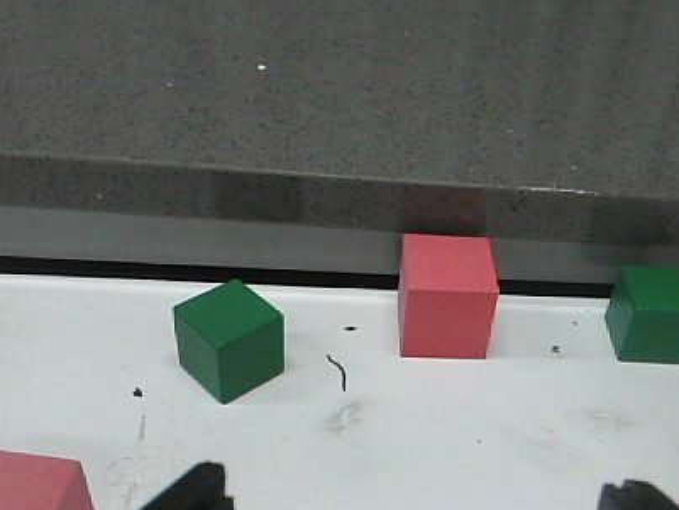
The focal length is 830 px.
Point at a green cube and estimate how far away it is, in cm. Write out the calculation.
Pixel: (231, 331)
Opposite edges: (181, 364), (281, 314)
Apparent size = sqrt((281 - 181)^2 + (364 - 314)^2) = 112 px
Physical size: about 7.3 cm
Depth = focal length * physical size / apparent size = 830 * 7.3 / 112 = 54.1 cm
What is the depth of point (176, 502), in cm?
9.9
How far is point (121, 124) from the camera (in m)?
0.564
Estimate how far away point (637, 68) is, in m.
0.725
